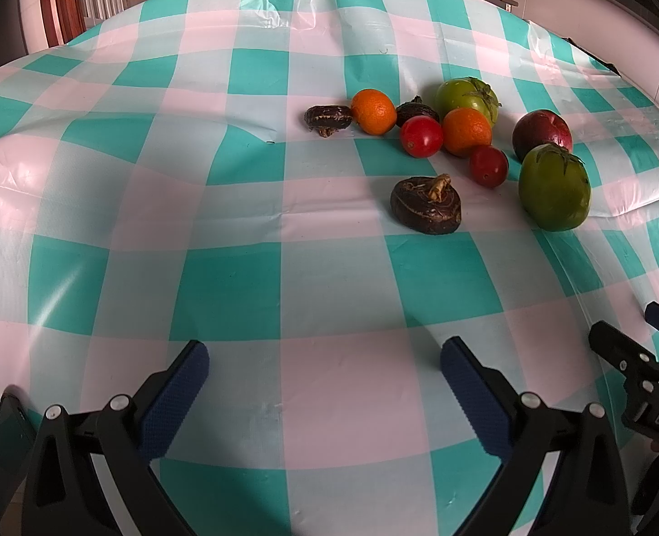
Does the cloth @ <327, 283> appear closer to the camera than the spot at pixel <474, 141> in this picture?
Yes.
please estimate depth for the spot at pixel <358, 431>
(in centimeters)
~9.8 centimeters.
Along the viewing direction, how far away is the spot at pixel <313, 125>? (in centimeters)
~20.7 centimeters.
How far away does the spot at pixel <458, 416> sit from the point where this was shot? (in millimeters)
~99 millimeters.
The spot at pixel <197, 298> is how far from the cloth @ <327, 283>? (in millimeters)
~67 millimeters.
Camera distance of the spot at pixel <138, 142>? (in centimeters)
~13.3 centimeters.
